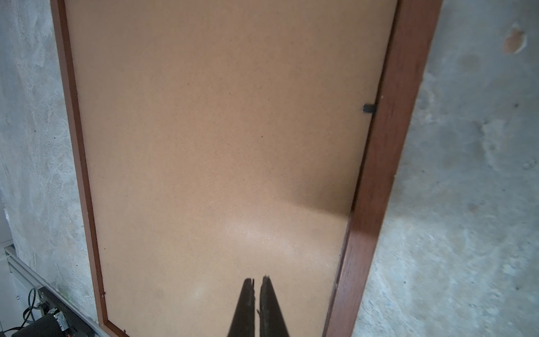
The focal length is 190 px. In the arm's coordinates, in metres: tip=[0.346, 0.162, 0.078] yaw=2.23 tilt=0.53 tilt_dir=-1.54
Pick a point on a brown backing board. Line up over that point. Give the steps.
Brown backing board: pixel (405, 61)
Going straight down, the gripper lands at: (292, 236)
Error right in the picture ≈ 0.059 m
Error up in the picture ≈ 0.104 m
Picture right, in the arm's axes = (cos(yaw), sin(yaw)) = (cos(2.23), sin(2.23)) = (-0.612, 0.790)
Picture up, in the arm's axes = (-sin(yaw), cos(yaw)) = (-0.790, -0.612)
Move = error right · picture right + error up · picture up = 0.059 · (-0.612, 0.790) + 0.104 · (-0.790, -0.612) = (-0.118, -0.017) m
Goal = tip + move = (0.346, 0.162) + (-0.118, -0.017) = (0.228, 0.145) m
Length of the move = √((-0.118)² + (-0.017)²) = 0.119 m
Already lined up (within 0.02 m)? 0.119 ≥ 0.02, so no
